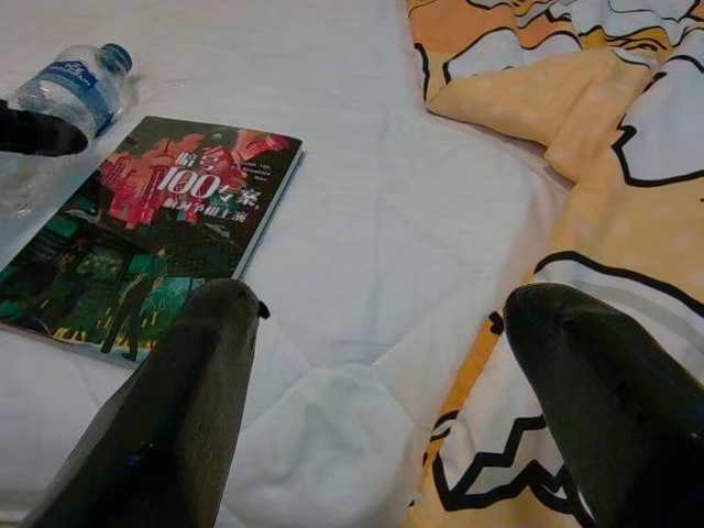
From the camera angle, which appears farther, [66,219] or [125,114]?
[125,114]

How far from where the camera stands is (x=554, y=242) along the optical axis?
0.843 ft

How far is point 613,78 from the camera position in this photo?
1.090ft

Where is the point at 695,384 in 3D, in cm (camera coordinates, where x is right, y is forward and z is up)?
(4.8, 6.2, -1.7)

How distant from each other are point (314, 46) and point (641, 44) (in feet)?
1.077

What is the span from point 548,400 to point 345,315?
7.07 inches

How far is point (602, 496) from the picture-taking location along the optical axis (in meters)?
0.072

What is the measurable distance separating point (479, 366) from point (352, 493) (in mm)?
92

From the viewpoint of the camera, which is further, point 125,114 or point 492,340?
point 125,114

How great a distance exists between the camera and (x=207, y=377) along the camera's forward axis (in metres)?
0.067

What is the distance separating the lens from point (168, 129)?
36.6cm

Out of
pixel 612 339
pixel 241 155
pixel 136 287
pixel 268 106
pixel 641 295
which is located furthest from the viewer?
pixel 268 106

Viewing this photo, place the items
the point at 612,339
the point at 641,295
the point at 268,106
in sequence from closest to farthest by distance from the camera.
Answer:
the point at 612,339 < the point at 641,295 < the point at 268,106

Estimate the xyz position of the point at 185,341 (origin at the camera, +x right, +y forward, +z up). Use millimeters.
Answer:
(-27, 72, -13)

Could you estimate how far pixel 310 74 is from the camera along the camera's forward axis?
439 millimetres

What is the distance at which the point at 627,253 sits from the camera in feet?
0.791

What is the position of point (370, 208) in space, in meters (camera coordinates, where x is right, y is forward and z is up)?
(0.014, 0.313, 0.036)

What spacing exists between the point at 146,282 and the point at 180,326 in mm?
219

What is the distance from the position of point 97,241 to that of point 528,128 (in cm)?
31.9

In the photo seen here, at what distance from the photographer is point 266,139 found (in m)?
0.350

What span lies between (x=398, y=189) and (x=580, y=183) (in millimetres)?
119

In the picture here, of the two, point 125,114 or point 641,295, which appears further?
point 125,114

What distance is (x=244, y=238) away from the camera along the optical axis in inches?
11.48
